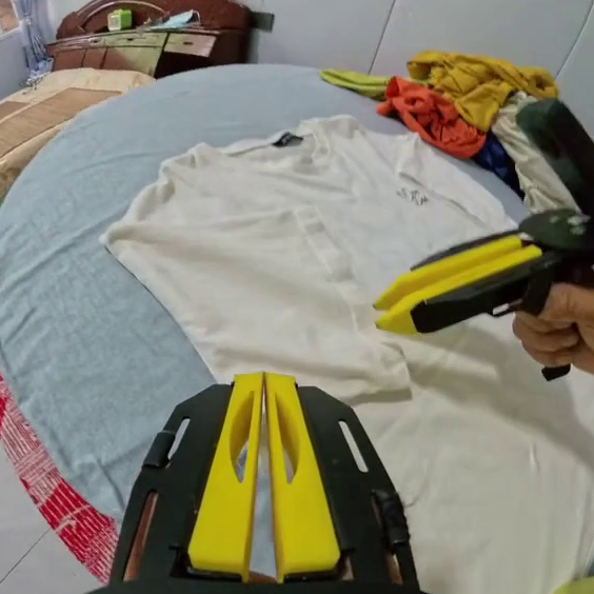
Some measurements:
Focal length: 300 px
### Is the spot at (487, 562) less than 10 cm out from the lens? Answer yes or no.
no

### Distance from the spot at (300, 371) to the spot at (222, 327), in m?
roughly 0.098 m

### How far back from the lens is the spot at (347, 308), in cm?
roughly 37.1 cm

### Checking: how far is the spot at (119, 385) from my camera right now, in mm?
roughly 258 mm

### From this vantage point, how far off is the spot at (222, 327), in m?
roughly 0.318 m

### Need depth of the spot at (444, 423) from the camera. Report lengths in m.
roughly 0.306 m

